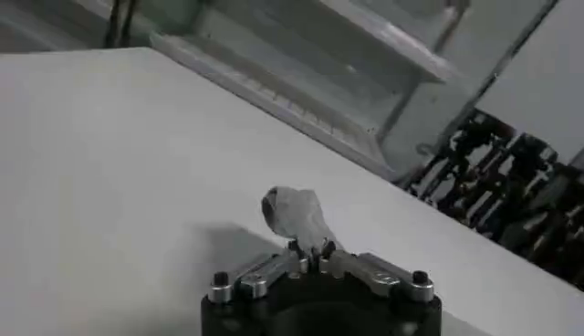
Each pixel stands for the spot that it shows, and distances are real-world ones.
Checking: how far is the spot at pixel x=147, y=15 from the spot at pixel x=367, y=45? As the crow flies, the spot at pixel x=147, y=15 to the spot at pixel x=367, y=45 is 0.822 m.
Depth comparison between the spot at pixel x=505, y=72 and the spot at pixel x=147, y=15: which is farther? Of the spot at pixel x=505, y=72 and the spot at pixel x=147, y=15, the more distant from the viewpoint is the spot at pixel x=505, y=72.
please estimate depth for the spot at pixel x=457, y=134 The spot at pixel x=457, y=134 lies at roughly 1.197 m from the camera.
The spot at pixel x=502, y=269 is how far from the camera? The spot at pixel x=502, y=269 lies at roughly 0.585 m from the camera.
Compute the depth of the spot at pixel x=367, y=45 in camera coordinates. From where the picture was taken, the spot at pixel x=367, y=45 is about 1.240 m away.
